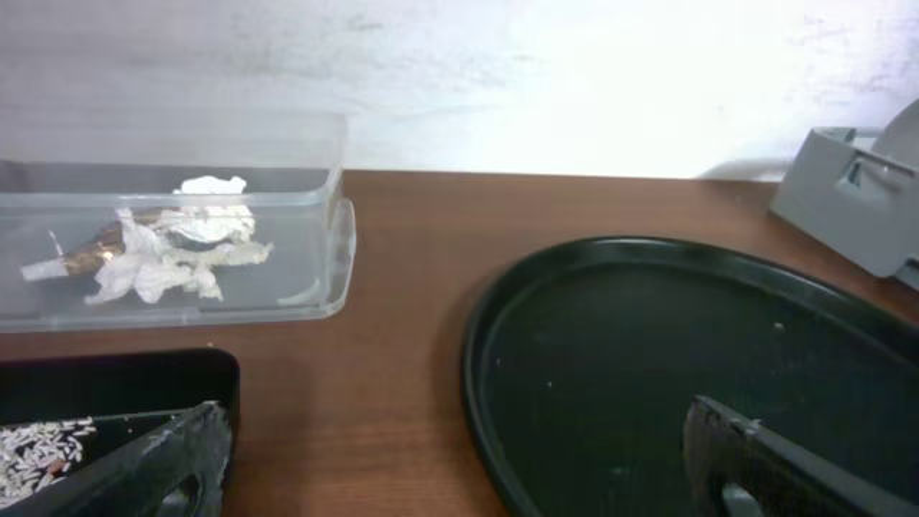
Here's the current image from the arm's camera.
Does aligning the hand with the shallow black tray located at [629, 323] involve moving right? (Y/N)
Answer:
Y
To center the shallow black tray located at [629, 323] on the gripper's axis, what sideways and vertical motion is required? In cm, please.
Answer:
right 14 cm; down 14 cm
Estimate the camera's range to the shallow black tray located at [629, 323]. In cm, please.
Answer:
39 cm
